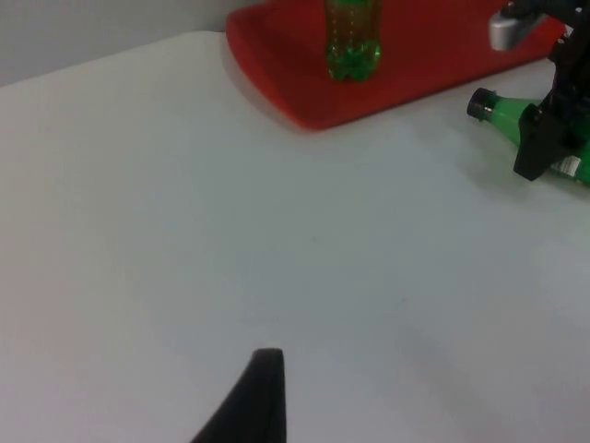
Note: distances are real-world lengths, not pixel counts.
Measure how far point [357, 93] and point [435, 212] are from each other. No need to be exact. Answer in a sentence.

It comes to 19 centimetres.

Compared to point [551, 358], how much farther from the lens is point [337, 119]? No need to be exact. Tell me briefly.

Approximately 18 centimetres.

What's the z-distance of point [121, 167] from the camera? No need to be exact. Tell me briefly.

Around 58 centimetres.

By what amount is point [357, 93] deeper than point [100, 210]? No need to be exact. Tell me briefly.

9 centimetres more distance.

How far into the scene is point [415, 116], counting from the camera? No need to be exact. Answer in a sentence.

I'd estimate 61 centimetres.

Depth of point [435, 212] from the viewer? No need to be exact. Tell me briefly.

About 52 centimetres from the camera.

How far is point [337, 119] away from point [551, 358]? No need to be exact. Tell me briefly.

Straight line: 31 centimetres.

